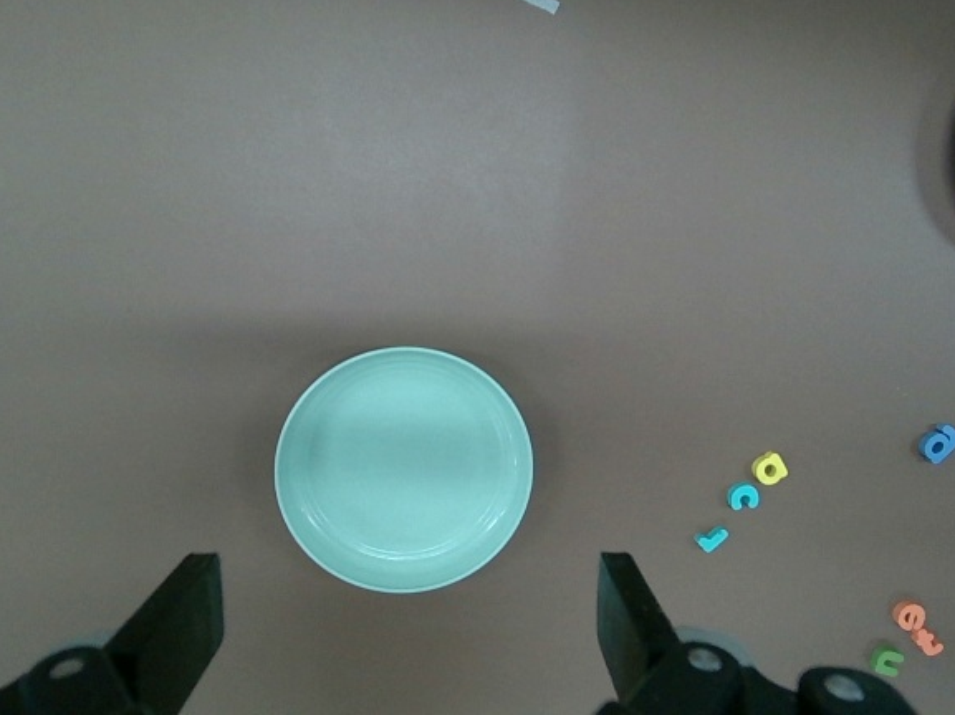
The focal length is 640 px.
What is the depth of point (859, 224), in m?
0.524
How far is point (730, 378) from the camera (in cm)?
53.2
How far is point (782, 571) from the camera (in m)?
0.561
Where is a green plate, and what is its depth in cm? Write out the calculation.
Location: (404, 459)
Opposite edges: (275, 470), (532, 470)
Apparent size = 532 − 275 = 257 px
Actual size ≈ 19.8 cm
Distance from the camera = focal length × actual size / apparent size = 640 × 19.8 / 257 = 49.3 cm
